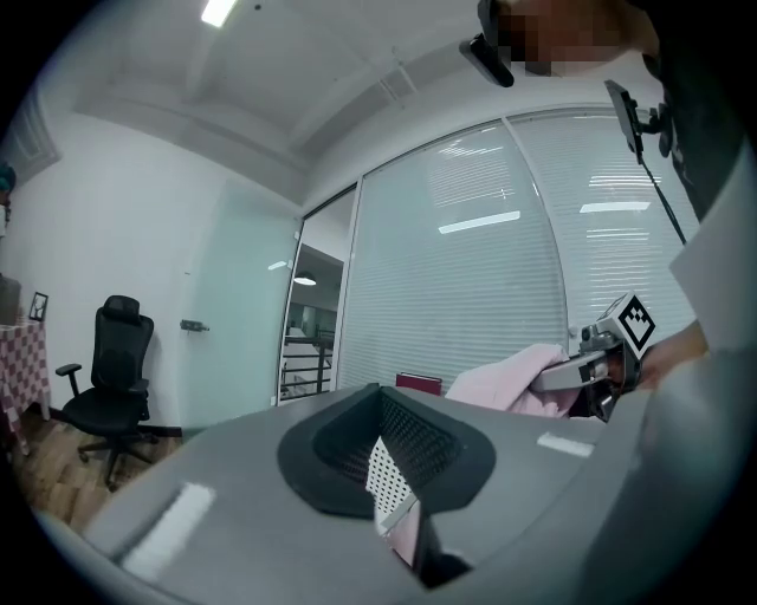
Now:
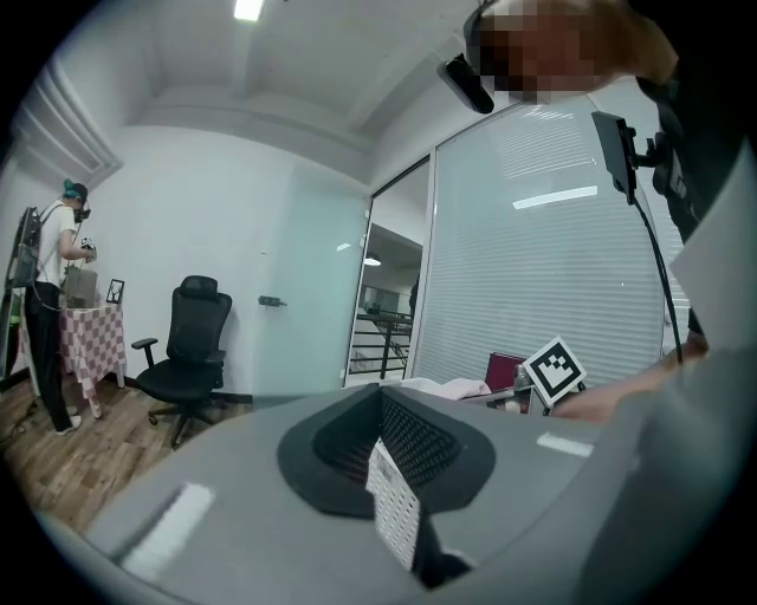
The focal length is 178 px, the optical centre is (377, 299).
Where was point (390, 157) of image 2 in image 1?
[324, 181]
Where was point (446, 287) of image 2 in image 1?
[361, 311]
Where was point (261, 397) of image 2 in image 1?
[190, 429]
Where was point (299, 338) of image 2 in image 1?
[225, 365]
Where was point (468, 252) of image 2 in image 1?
[381, 278]
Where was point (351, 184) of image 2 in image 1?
[283, 205]
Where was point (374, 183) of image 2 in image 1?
[307, 205]
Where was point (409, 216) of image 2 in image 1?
[341, 238]
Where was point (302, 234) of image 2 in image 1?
[227, 254]
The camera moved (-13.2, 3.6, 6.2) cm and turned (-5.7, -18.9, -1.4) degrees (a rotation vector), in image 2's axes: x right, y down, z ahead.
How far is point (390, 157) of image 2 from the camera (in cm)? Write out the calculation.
Same point in image 1: (324, 181)
Lens distortion: too large to triangulate
Depth by eye: about 167.9 cm
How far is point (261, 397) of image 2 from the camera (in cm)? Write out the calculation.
Same point in image 1: (190, 429)
Lens distortion: too large to triangulate
Depth by eye: about 141.6 cm
